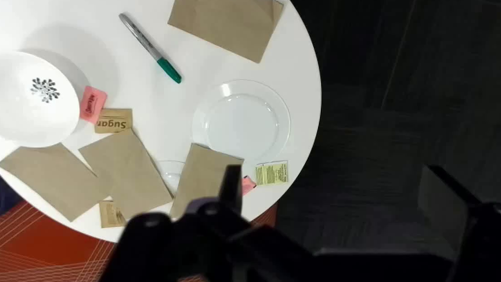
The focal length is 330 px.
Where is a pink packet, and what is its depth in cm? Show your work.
Location: (93, 96)
Opposite edges: (85, 119), (97, 89)
Span in pixels = sqrt((97 - 85)^2 + (119 - 89)^2) = 32 px
Physical span ≈ 5.7 cm
Distance from the camera = focal length * physical span / span in pixels = 330 * 5.7 / 32 = 58.8 cm
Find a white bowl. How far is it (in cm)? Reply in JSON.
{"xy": [27, 99], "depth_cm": 54.7}
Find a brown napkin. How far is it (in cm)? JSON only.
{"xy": [223, 12], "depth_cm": 54.0}
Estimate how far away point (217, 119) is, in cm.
61.9
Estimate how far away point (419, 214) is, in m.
1.848
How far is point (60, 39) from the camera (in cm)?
52.5
